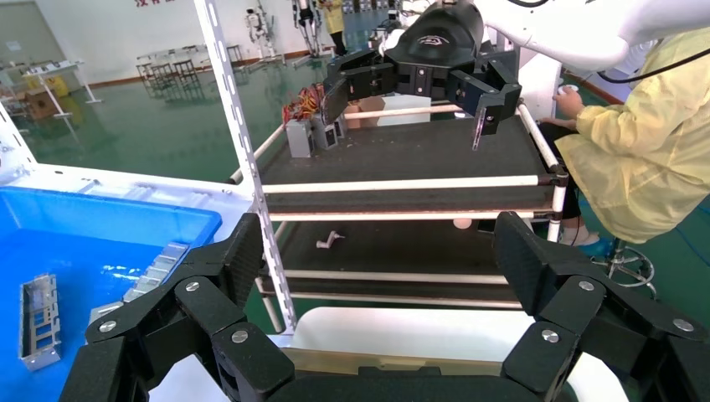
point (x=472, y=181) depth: 1111 millimeters.
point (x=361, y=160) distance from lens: 1446 millimeters.
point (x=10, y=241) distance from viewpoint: 544 millimeters.
